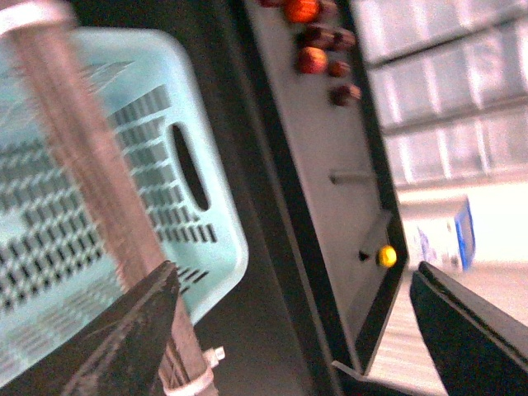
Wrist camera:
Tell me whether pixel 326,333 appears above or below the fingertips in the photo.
In the photo, pixel 326,333 is below the fingertips.
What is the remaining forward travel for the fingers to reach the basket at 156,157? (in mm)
305 mm forward.
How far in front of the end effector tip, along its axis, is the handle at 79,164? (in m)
Around 0.069 m to go.
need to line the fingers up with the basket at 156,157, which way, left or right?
Should be left.
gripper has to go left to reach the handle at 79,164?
Yep.
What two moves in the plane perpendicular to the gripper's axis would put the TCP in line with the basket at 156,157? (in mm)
The gripper should go 142 mm left and 88 mm down.
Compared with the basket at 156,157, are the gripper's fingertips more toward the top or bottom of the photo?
The gripper's fingertips are closer to the bottom edge than the basket at 156,157.
